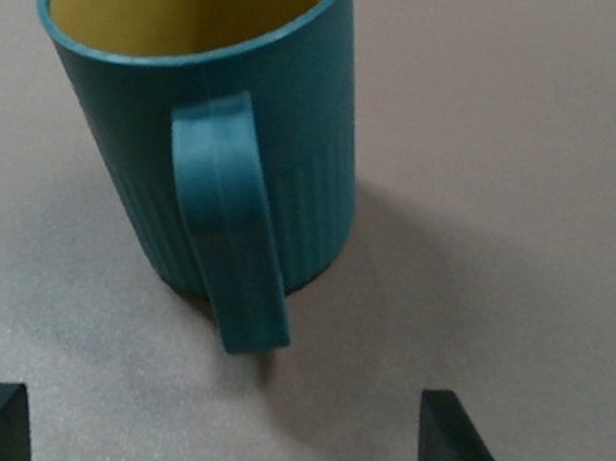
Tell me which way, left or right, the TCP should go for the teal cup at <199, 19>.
Left
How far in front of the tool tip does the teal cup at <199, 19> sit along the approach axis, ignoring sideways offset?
63 millimeters
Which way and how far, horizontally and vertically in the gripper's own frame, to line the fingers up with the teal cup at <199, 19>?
Left: 12 millimeters / up: 108 millimeters
